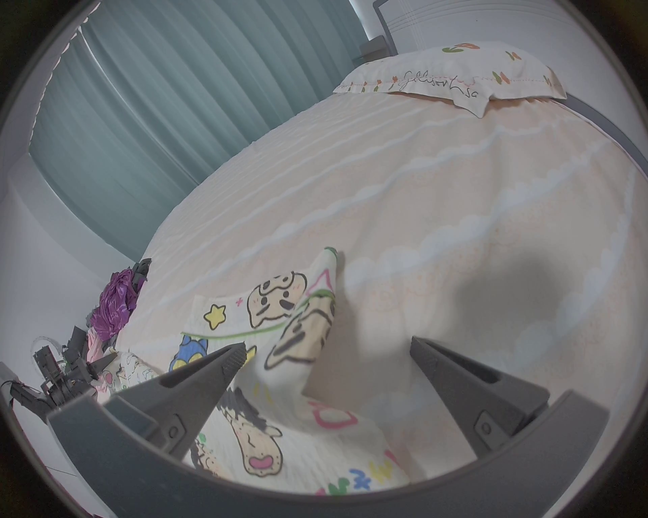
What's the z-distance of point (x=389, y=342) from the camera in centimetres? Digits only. 7.6
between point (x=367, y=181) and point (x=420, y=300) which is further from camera point (x=367, y=181)
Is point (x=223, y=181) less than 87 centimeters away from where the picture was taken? yes
